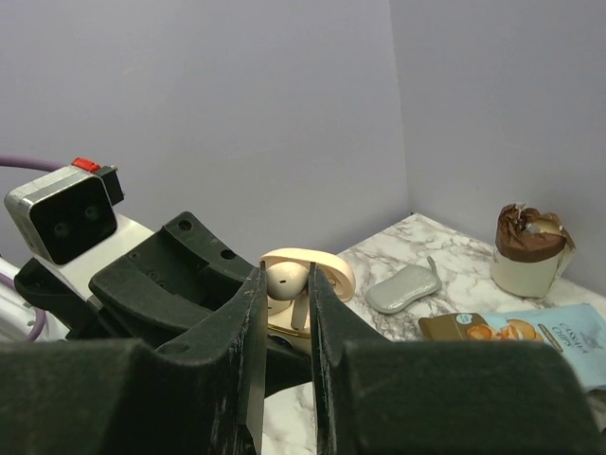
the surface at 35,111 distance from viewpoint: 22.2 in
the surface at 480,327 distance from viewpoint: 23.7 in
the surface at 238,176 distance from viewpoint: 30.1 in
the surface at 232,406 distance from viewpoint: 3.3 in
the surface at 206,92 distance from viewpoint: 26.7 in
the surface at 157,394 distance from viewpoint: 1.8 in
